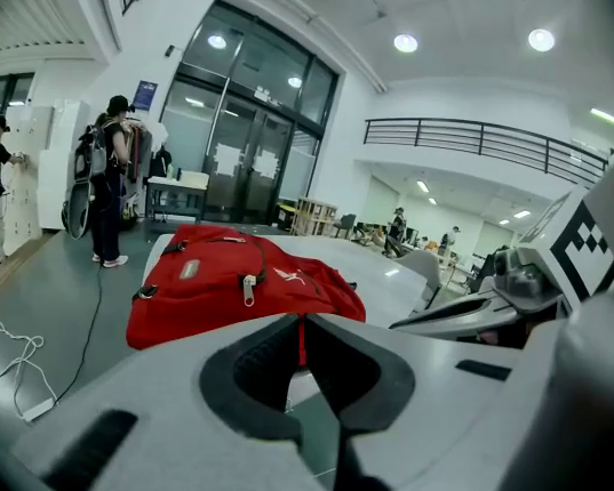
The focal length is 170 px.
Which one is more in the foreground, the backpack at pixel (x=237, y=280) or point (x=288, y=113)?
the backpack at pixel (x=237, y=280)
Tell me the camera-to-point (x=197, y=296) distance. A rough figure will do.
0.2 m
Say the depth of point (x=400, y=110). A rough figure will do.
3.5 m
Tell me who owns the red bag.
The photo doesn't show who owns the red bag, so I can't tell.
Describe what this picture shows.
A wide-angle view past a dark two-fingered gripper shows a red bag on a white table in a large indoor workspace, with people, glass doors and a railed upper level in the background.
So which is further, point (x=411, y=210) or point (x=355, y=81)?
point (x=411, y=210)
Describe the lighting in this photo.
Bright indoor ceiling lights
